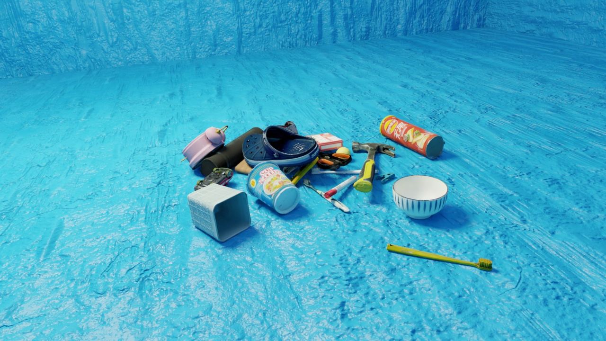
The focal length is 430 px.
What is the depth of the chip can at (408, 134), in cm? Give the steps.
Opposite edges: (380, 123), (442, 151)
True size parallel to the image plane ~ 20.1 cm
Size in the image = sqrt((442 - 380)**2 + (151 - 123)**2) = 68 px
Distance from the camera = focal length * true size / size in the image = 430 * 20.1 / 68 = 127.1 cm
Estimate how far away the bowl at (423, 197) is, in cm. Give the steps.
Opposite edges: (393, 196), (447, 196)
True size parallel to the image plane ~ 11.9 cm
Size in the image = 447 - 393 = 54 px
Distance from the camera = focal length * true size / size in the image = 430 * 11.9 / 54 = 94.8 cm
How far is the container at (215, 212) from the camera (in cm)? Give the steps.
Opposite edges: (190, 213), (250, 213)
True size parallel to the image plane ~ 13.0 cm
Size in the image = 250 - 190 = 60 px
Distance from the camera = focal length * true size / size in the image = 430 * 13.0 / 60 = 93.2 cm
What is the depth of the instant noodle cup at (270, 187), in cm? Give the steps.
Opposite edges: (250, 171), (298, 203)
True size parallel to the image plane ~ 13.6 cm
Size in the image = sqrt((298 - 250)**2 + (203 - 171)**2) = 58 px
Distance from the camera = focal length * true size / size in the image = 430 * 13.6 / 58 = 100.8 cm
